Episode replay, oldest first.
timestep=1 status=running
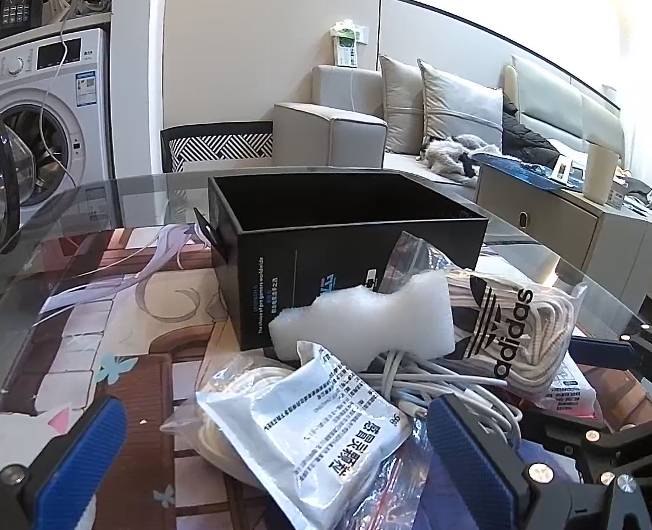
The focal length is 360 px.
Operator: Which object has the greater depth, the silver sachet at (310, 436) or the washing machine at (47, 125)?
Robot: the washing machine
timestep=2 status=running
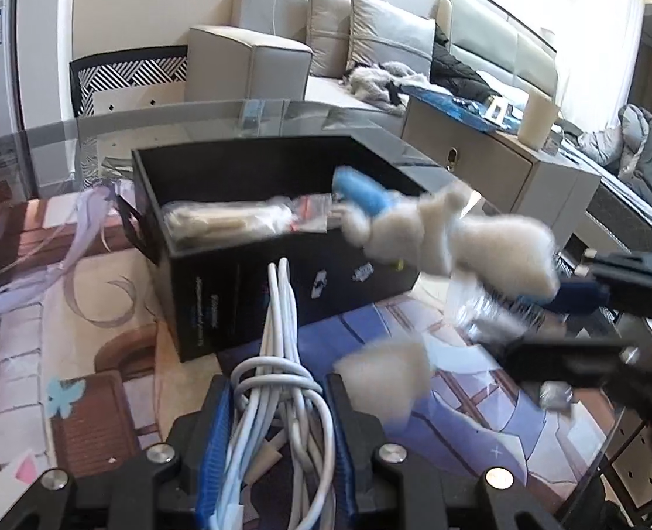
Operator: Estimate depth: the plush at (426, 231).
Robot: 12.7 centimetres
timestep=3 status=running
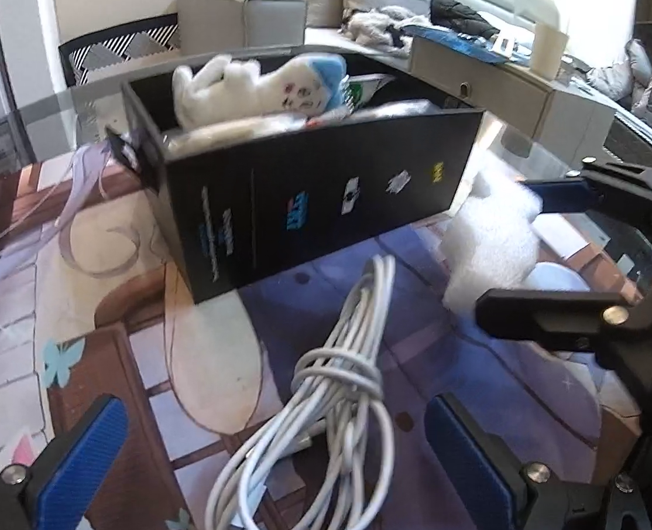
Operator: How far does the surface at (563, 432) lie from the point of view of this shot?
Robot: 13.0 centimetres
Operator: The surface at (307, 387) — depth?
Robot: 10.9 centimetres
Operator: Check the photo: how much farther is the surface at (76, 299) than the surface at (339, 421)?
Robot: 3.8 centimetres
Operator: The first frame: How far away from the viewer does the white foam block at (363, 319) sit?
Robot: 17.1 centimetres
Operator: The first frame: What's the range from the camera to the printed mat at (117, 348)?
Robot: 18.7 centimetres
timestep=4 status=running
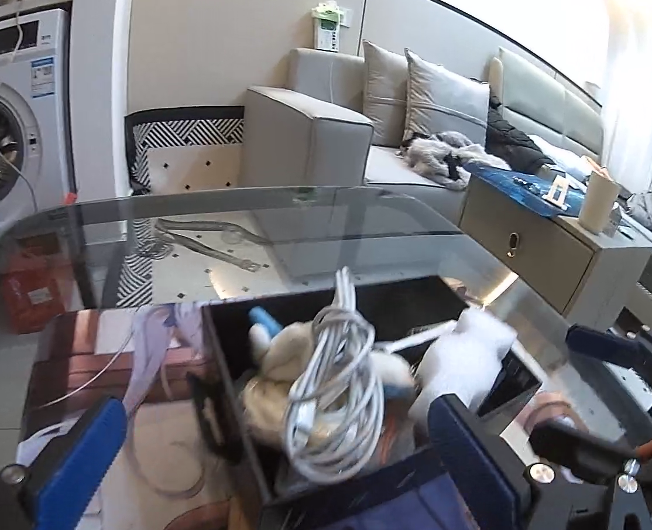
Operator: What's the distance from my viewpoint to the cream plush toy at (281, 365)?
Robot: 18.4 centimetres
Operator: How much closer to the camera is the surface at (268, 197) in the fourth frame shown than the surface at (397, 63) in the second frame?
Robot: 74.9 centimetres
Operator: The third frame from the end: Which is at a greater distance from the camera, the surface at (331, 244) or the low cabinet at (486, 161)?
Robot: the low cabinet at (486, 161)
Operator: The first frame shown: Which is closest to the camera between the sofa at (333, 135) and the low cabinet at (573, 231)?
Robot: the low cabinet
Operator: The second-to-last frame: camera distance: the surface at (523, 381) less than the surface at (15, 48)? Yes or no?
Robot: yes
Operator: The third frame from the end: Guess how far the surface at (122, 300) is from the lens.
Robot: 19.8 centimetres
